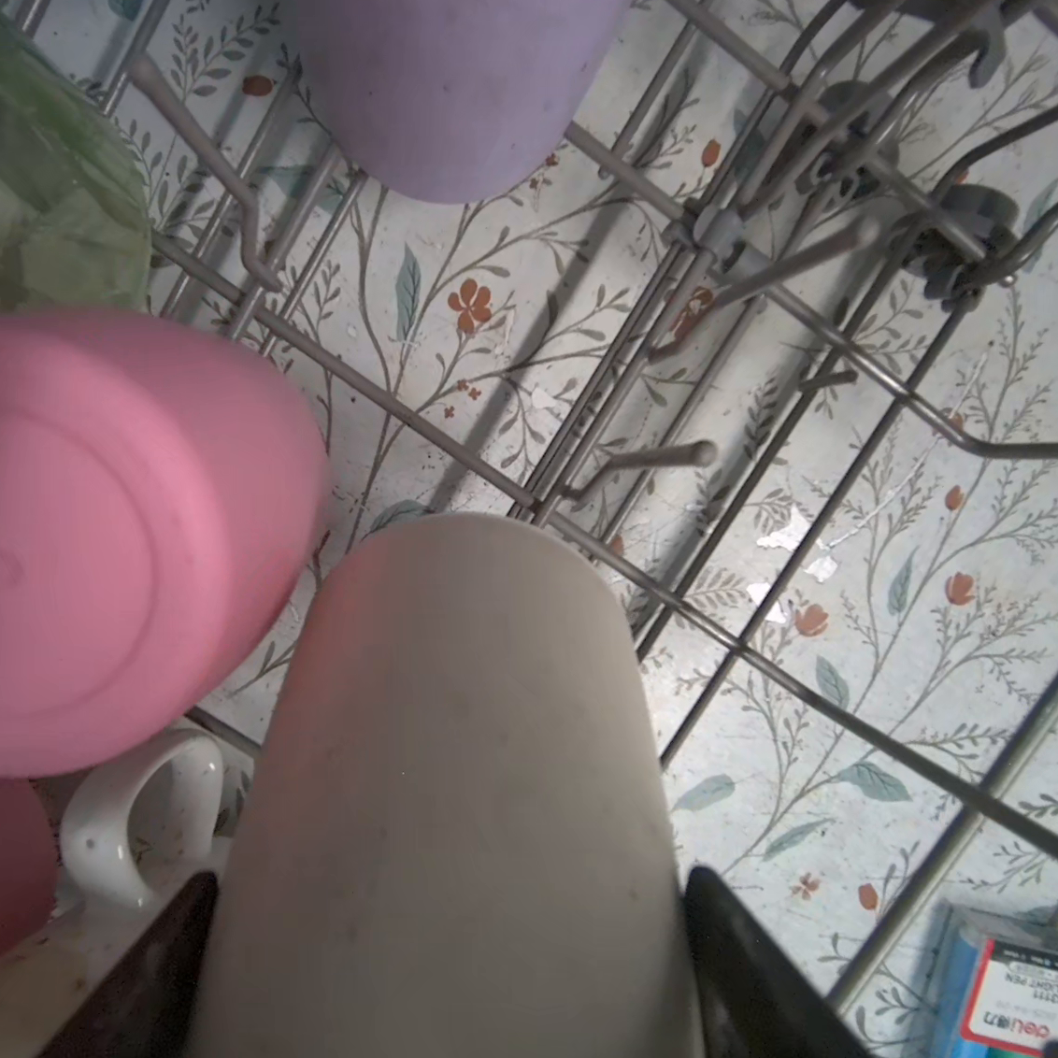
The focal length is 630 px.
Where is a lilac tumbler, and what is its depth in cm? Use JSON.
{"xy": [450, 77], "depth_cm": 11.9}
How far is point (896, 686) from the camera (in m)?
0.239
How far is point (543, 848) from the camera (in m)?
0.071
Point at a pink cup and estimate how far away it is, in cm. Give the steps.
Position in the image: (39, 497)
Edge pixels: (14, 317), (78, 767)
Apparent size = sqrt((78 - 14)^2 + (767 - 317)^2) = 455 px
True size: about 5.8 cm
Depth = focal length * true size / apparent size = 630 * 5.8 / 455 = 8.0 cm
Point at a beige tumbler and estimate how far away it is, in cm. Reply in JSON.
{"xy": [444, 953], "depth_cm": 6.3}
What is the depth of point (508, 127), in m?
0.139
